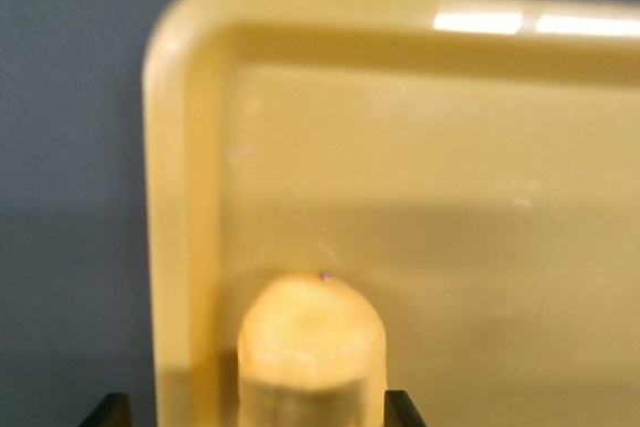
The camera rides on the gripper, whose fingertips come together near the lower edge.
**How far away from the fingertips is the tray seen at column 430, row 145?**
0.140 m

